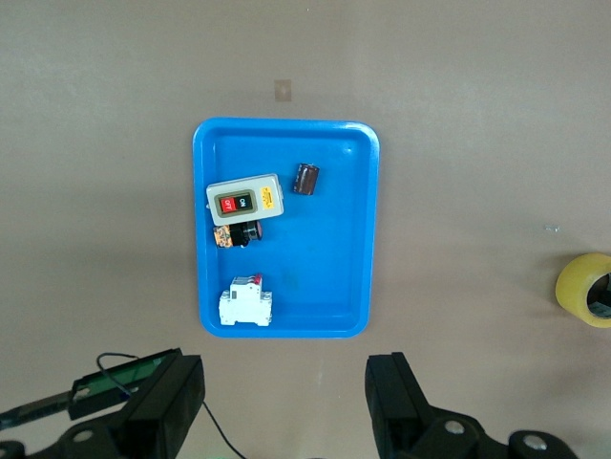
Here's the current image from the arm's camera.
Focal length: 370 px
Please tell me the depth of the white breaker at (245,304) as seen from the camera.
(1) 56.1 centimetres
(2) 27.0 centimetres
(1) 56.1 centimetres
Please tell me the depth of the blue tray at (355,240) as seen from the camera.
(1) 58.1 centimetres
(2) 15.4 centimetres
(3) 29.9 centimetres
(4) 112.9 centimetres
(1) 58.1 centimetres
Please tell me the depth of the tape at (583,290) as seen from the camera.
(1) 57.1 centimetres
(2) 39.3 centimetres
(1) 57.1 centimetres
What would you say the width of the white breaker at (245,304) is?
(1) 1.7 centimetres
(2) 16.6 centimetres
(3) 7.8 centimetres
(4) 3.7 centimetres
(3) 7.8 centimetres
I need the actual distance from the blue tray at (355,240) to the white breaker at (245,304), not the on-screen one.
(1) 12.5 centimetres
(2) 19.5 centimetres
(2) 19.5 centimetres
